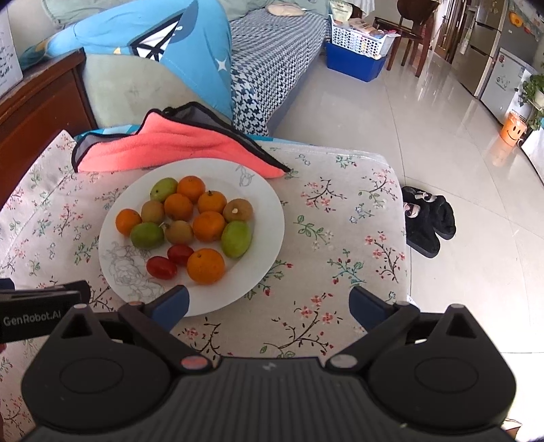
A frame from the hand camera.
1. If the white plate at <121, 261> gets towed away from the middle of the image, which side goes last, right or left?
Right
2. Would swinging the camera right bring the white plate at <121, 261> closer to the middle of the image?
No
